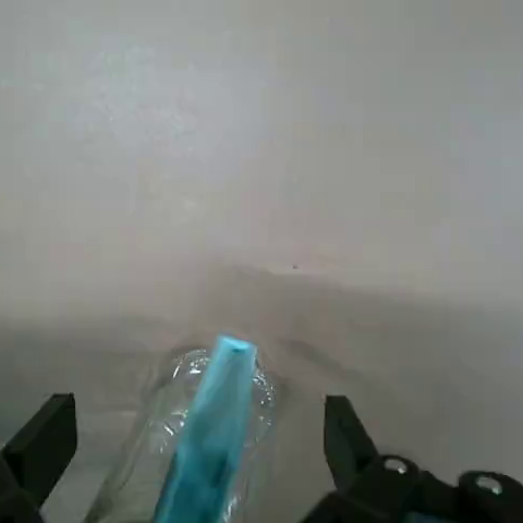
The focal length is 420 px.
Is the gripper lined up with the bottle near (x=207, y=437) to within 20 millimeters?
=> no
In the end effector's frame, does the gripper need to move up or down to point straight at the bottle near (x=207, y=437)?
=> down
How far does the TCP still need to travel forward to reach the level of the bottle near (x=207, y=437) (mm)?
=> 65
